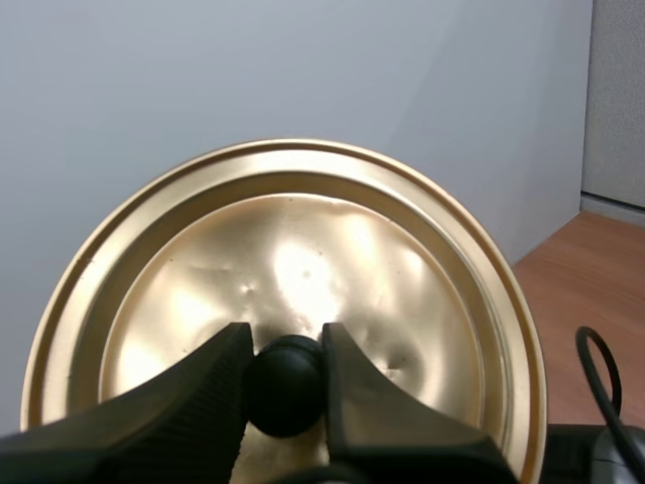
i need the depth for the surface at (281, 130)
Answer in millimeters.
380 mm

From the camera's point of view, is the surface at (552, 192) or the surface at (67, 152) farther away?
the surface at (552, 192)

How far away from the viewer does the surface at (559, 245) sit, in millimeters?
714 mm

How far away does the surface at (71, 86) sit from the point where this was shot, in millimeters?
281 mm

